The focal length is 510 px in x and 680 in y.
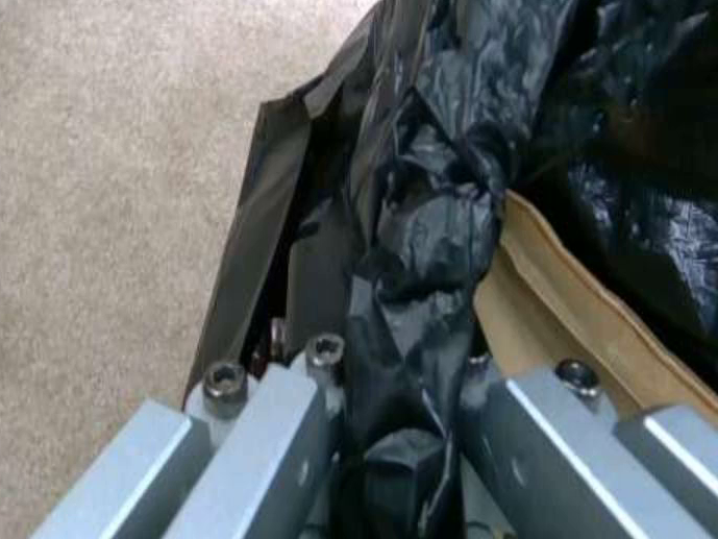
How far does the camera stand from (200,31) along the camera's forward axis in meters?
0.570

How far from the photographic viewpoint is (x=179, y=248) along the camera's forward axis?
0.451 metres

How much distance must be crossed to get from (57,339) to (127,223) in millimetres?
98

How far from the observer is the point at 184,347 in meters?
0.418

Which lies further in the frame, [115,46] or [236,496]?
[115,46]

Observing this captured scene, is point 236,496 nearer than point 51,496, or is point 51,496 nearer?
point 236,496

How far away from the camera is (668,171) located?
195 millimetres

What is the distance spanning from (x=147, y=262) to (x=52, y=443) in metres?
0.133

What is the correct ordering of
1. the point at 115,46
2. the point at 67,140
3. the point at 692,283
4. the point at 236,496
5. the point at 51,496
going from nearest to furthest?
1. the point at 236,496
2. the point at 692,283
3. the point at 51,496
4. the point at 67,140
5. the point at 115,46

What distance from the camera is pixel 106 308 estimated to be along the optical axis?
0.402 meters

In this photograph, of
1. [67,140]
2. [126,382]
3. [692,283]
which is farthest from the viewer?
[67,140]

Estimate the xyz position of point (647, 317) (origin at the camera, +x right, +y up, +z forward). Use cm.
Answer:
(11.2, -1.3, 20.7)

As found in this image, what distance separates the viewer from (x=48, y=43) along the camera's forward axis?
475mm

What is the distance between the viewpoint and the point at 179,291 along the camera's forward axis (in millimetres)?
435

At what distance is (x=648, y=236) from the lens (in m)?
0.203

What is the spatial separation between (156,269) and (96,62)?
0.193 meters

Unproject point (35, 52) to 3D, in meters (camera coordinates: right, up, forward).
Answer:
(-0.318, 0.160, 0.464)

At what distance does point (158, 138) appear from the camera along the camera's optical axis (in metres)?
0.487

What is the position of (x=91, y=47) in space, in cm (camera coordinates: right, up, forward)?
(-27.9, 17.4, 49.6)

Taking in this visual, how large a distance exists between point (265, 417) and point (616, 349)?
0.520 feet

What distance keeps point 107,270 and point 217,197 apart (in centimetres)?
11.9

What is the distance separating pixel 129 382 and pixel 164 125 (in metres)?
0.208
